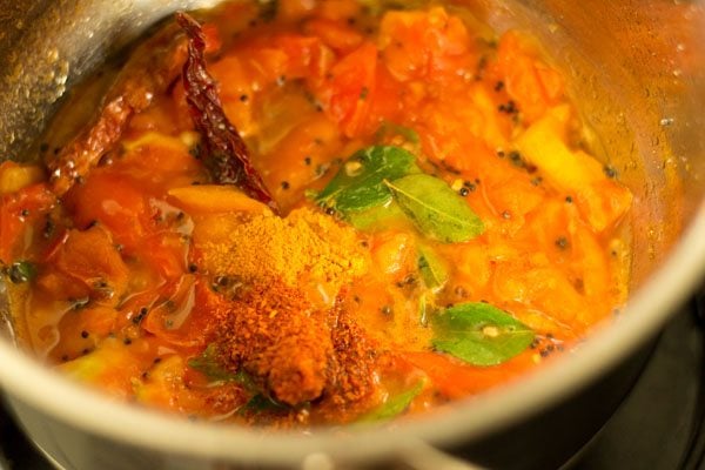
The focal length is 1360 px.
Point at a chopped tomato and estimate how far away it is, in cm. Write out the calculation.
Position in the image: (351, 91)
Endpoints: (346, 134), (364, 42)
Size in the image = √((364 − 346)² + (134 − 42)²) = 94 px
Actual size ≈ 2.7 cm
Depth = focal length × actual size ÷ size in the image = 1360 × 2.7 ÷ 94 = 39.1 cm
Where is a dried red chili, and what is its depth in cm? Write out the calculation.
Position in the image: (216, 121)
Endpoints: (176, 15), (275, 210)
Size in the image = √((275 − 176)² + (210 − 15)²) = 219 px
Actual size ≈ 6.1 cm
Depth = focal length × actual size ÷ size in the image = 1360 × 6.1 ÷ 219 = 37.9 cm
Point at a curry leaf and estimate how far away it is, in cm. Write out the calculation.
Position in the image: (479, 334)
Endpoints: (432, 327), (532, 340)
Size in the image = √((532 − 432)² + (340 − 327)²) = 101 px
Actual size ≈ 2.6 cm
Depth = focal length × actual size ÷ size in the image = 1360 × 2.6 ÷ 101 = 35.0 cm
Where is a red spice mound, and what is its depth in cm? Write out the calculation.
Position in the image: (295, 346)
Endpoints: (215, 309), (373, 383)
Size in the image = √((373 − 215)² + (383 − 309)²) = 174 px
Actual size ≈ 4.3 cm
Depth = focal length × actual size ÷ size in the image = 1360 × 4.3 ÷ 174 = 33.6 cm
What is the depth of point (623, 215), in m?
0.382
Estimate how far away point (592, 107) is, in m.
0.402
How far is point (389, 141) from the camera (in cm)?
38.6
